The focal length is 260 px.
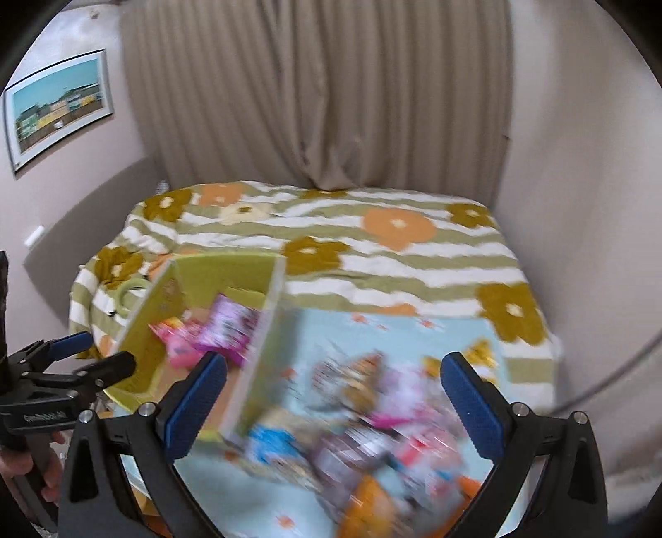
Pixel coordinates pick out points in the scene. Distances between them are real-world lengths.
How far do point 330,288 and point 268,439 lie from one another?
54.4 cm

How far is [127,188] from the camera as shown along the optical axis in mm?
1055

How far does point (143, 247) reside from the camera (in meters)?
0.93

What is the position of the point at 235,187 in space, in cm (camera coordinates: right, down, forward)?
(-53.3, -53.0, 127.2)

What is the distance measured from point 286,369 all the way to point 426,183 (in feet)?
4.27

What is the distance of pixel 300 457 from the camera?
24.7cm

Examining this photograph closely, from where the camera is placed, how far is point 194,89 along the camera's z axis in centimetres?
95.3

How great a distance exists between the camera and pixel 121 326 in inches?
27.56

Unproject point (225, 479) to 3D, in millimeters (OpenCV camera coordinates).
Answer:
(-155, 288, 265)

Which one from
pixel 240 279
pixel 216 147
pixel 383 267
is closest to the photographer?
pixel 240 279

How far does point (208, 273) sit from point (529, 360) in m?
0.83

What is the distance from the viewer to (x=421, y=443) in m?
0.24

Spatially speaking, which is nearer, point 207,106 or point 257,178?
point 207,106

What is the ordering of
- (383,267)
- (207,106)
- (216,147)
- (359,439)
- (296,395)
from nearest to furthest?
(359,439) → (296,395) → (383,267) → (207,106) → (216,147)

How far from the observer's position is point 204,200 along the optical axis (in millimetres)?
1166

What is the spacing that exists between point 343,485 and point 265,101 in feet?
4.92

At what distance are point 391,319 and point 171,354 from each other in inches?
15.69

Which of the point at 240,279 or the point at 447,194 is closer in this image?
the point at 240,279

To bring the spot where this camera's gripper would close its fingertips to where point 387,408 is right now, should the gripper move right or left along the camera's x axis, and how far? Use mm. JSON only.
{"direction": "right", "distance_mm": 75}

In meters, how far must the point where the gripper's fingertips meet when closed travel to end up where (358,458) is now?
0.18

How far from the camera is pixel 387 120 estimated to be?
1.07 metres

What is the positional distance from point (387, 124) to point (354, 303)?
3.130ft

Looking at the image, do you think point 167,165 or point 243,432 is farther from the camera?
point 167,165

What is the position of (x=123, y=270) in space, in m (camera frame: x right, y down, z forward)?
(-0.909, -0.056, 0.837)

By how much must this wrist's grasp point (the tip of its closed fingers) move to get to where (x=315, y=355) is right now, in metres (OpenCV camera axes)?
(-0.023, 0.066, 0.219)

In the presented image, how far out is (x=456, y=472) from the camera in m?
0.22

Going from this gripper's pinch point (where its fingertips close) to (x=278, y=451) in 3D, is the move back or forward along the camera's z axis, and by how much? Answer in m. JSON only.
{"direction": "forward", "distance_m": 0.108}
